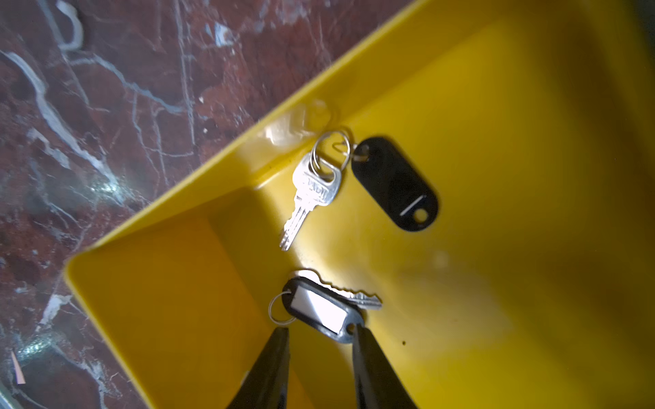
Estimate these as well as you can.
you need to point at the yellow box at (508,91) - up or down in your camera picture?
up

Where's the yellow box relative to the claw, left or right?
right

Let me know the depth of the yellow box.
~9.7 centimeters

